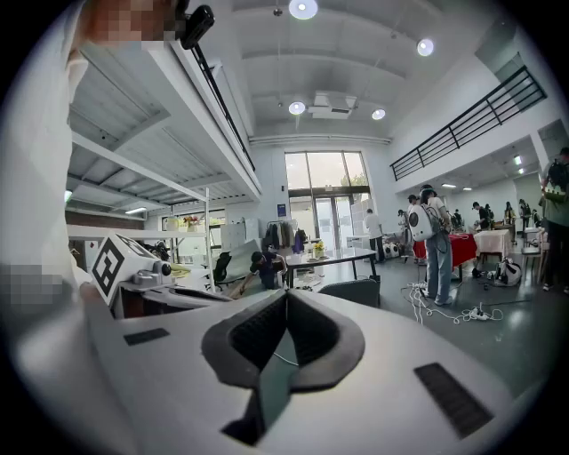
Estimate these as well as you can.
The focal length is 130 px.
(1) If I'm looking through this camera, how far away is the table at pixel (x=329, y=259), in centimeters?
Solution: It's about 148.2 centimeters away.
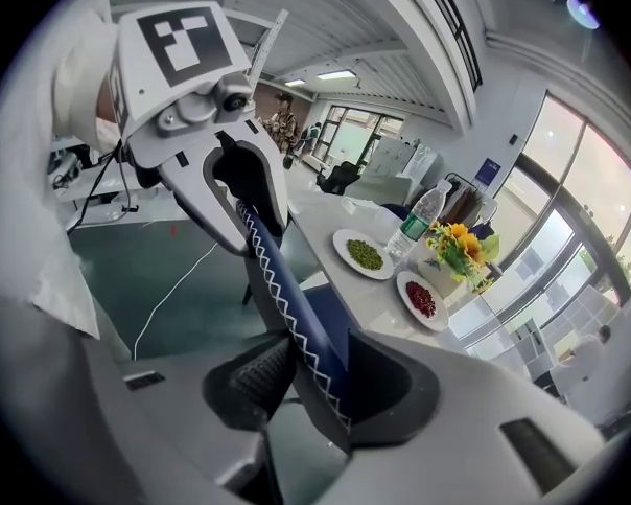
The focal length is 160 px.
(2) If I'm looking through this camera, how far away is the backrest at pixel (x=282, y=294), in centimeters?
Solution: It's about 9.6 centimeters away.
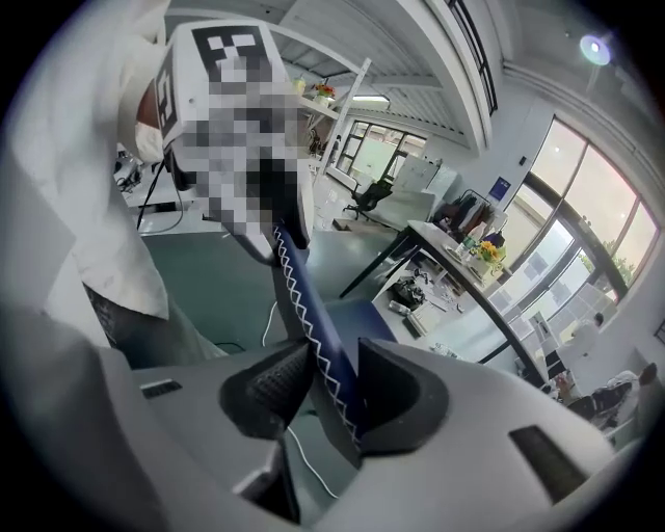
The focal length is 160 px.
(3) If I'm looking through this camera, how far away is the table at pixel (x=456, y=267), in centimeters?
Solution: It's about 58.8 centimeters away.
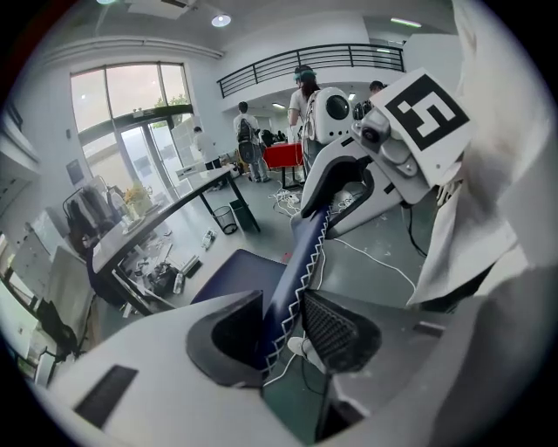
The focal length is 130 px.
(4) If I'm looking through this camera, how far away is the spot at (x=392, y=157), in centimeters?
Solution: It's about 8.7 centimeters away.
